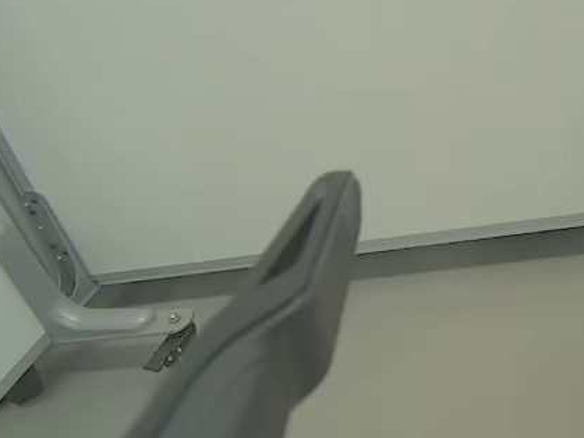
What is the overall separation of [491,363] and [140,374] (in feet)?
1.705

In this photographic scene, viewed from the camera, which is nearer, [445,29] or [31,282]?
[445,29]

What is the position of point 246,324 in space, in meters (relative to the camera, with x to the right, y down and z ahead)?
(-0.005, 0.013, 0.088)

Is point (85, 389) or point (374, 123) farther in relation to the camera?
point (85, 389)

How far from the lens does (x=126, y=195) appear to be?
1090 millimetres

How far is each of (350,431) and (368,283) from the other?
268 millimetres

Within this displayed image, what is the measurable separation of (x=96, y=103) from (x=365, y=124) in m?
0.375

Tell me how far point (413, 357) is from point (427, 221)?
7.26 inches

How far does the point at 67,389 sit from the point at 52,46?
49.3cm

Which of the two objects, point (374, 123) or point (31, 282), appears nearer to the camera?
point (374, 123)

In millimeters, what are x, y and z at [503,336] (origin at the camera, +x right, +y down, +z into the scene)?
(262, 152, 842)

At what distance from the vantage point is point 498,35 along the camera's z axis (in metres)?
0.762

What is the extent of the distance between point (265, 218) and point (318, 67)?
258 mm

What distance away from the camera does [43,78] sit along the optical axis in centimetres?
101.7

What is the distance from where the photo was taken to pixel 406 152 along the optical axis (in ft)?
2.934

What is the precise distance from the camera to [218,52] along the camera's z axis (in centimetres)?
90.3

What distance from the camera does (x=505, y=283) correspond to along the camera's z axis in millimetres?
919

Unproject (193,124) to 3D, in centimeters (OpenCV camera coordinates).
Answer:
(-12.9, -12.8, 98.0)

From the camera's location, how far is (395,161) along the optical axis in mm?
905

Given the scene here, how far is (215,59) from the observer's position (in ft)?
2.985

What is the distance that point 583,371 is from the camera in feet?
2.443
